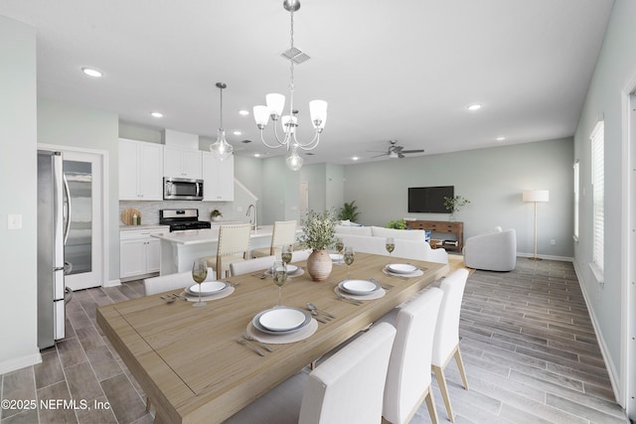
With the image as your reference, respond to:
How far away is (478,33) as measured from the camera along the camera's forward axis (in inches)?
91.4

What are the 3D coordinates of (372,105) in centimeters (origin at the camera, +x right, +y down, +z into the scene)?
(76, -150, 401)

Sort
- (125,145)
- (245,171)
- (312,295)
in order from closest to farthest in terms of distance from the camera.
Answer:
(312,295) < (125,145) < (245,171)

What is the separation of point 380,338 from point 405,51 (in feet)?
8.50

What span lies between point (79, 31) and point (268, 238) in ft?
10.5

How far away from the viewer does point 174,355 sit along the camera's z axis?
970mm

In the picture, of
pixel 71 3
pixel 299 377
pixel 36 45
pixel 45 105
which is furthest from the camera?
pixel 45 105

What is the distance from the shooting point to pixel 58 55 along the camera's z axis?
8.73ft

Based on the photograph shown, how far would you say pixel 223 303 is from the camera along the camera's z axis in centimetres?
145

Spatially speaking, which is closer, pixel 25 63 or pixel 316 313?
pixel 316 313

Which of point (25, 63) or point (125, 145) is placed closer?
point (25, 63)

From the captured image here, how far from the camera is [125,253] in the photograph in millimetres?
4426

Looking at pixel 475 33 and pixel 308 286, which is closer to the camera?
pixel 308 286

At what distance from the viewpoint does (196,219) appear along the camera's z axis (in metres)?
5.86

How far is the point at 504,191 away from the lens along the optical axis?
6773mm

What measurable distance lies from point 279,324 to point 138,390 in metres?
1.50

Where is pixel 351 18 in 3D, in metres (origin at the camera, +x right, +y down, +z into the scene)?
(0.25, -1.45, 2.13)

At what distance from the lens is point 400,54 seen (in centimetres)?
265

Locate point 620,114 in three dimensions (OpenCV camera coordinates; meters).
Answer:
(1.96, -0.63, 1.84)

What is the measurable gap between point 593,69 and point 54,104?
6.37 m

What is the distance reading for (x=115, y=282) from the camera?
428cm

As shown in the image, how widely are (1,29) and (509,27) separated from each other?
3.88 metres

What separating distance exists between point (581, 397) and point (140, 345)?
104 inches
